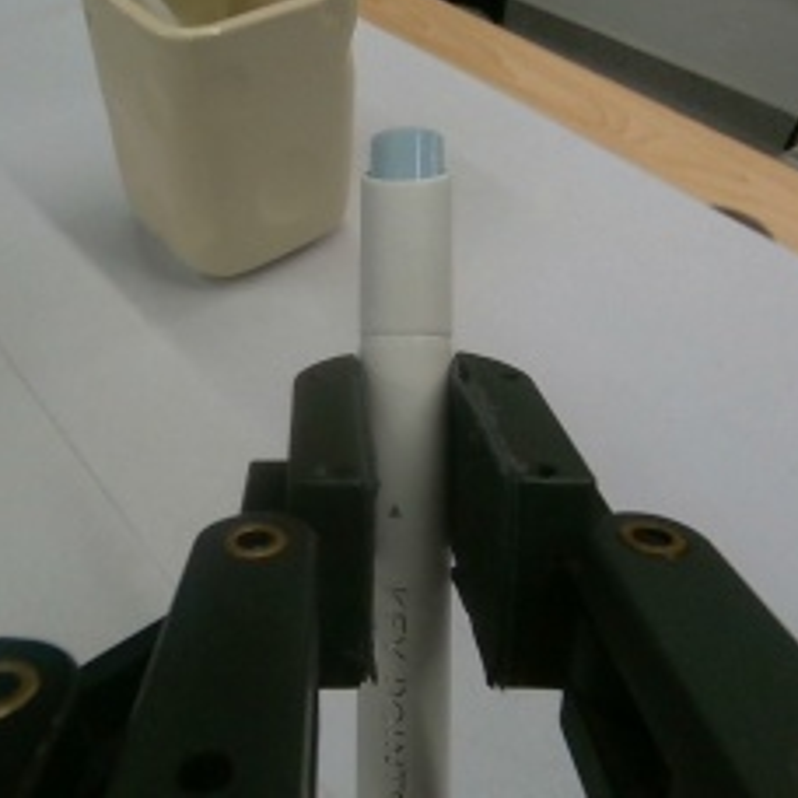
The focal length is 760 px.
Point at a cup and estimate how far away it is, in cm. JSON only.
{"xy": [218, 106], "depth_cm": 25.0}
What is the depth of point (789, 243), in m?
0.371
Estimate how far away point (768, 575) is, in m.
0.232
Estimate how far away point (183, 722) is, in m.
0.049
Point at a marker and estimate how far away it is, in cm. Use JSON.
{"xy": [404, 292], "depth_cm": 9.0}
